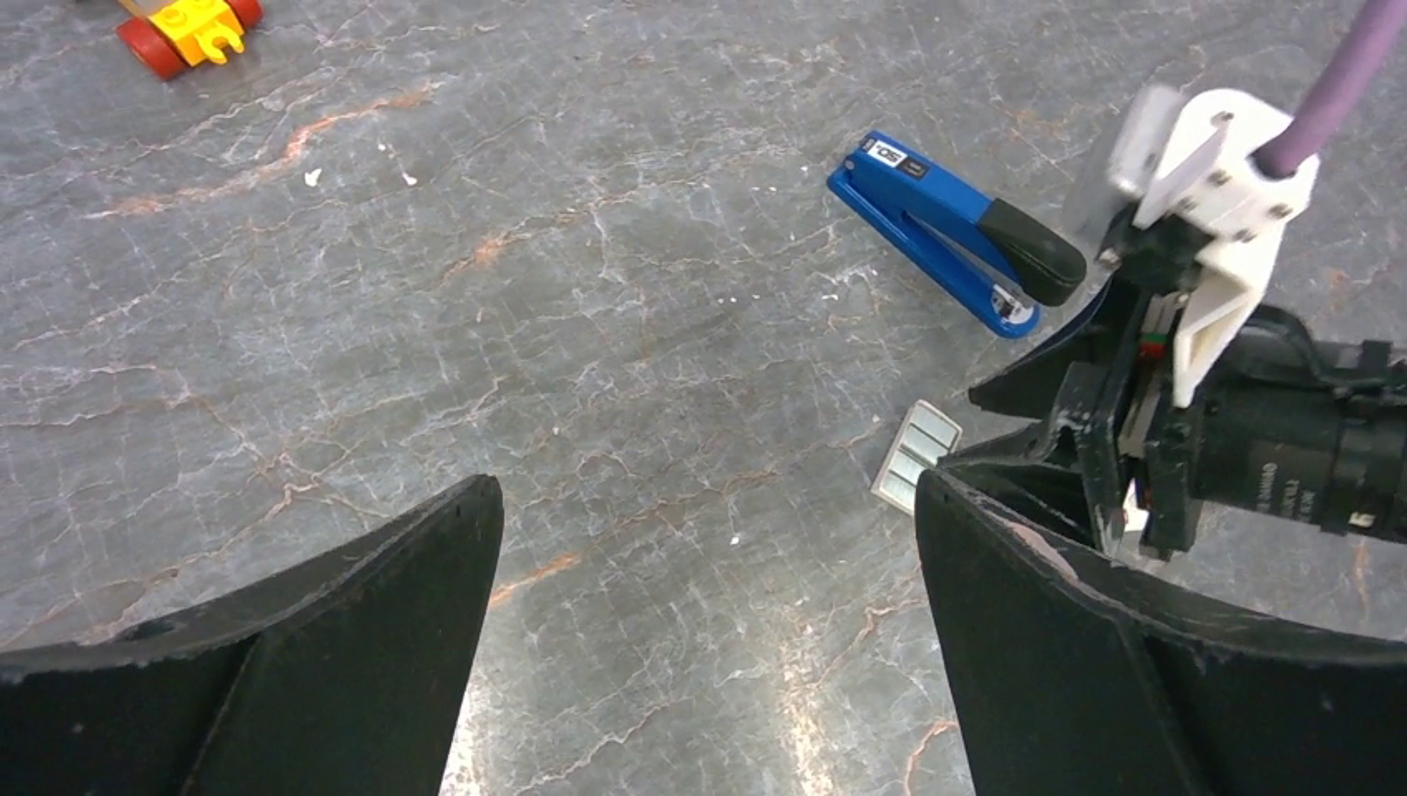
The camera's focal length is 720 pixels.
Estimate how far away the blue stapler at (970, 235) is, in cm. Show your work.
Real span ≈ 14.1 cm
Endpoints: (861, 141), (1053, 306)
Apparent span = √((1053 − 861)² + (306 − 141)²) = 253 px
Distance = focal length × real span ÷ apparent span = 720 × 14.1 ÷ 253 = 40.1 cm
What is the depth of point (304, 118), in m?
0.38
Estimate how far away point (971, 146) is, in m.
0.47
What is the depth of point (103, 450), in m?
0.32
